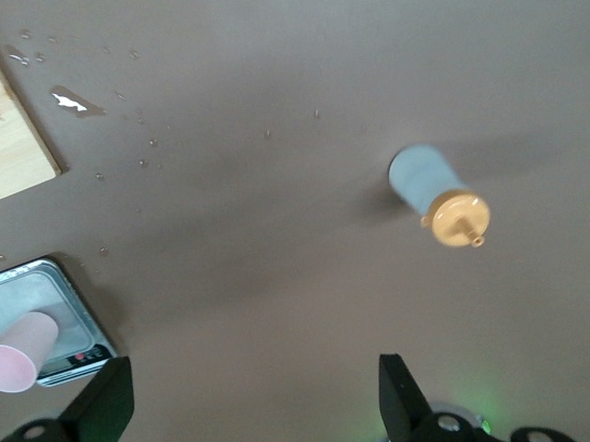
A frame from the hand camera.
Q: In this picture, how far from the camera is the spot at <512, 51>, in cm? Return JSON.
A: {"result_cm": 48.1}
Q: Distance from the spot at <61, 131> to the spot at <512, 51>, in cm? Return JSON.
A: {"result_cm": 55.6}
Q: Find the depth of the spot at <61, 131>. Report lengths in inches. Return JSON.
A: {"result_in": 20.3}
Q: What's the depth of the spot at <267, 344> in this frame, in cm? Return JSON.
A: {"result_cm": 65.6}
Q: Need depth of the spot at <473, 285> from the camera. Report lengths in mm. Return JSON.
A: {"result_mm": 614}
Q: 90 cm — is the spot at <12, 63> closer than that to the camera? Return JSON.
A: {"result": true}
